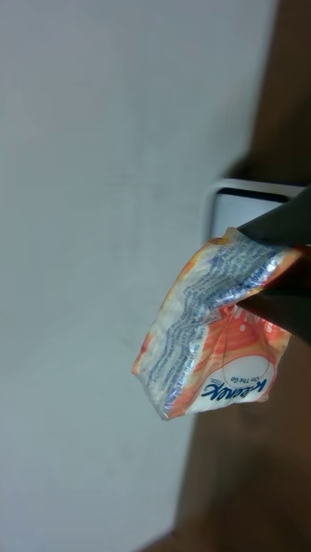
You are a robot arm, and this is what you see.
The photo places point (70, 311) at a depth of 32.0 centimeters.
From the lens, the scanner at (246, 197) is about 26.4 centimeters away.
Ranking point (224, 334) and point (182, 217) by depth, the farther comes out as point (182, 217).
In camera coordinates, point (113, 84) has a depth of 24.9 centimeters.
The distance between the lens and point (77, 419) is 38.9 centimeters.
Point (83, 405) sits 38.3 centimeters from the camera.
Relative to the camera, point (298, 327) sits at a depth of 6.1 centimeters.
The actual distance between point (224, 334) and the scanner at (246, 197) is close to 19.7 centimeters.
